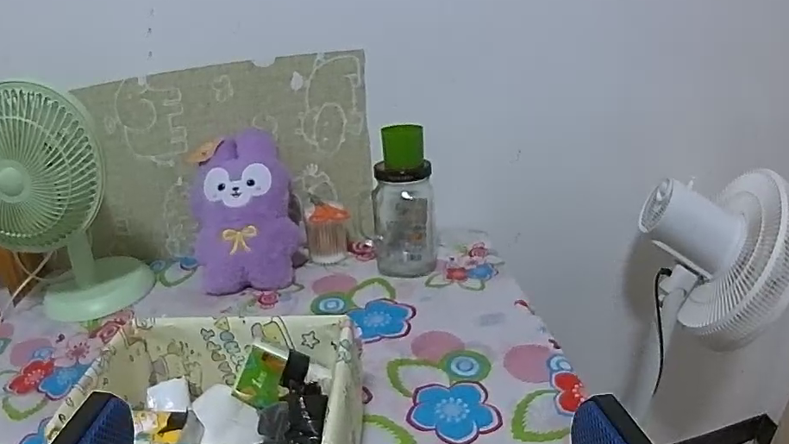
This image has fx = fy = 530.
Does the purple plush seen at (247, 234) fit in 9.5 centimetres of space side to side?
no
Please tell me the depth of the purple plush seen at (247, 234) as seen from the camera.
64.6 centimetres
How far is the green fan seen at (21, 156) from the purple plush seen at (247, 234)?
29.0 centimetres
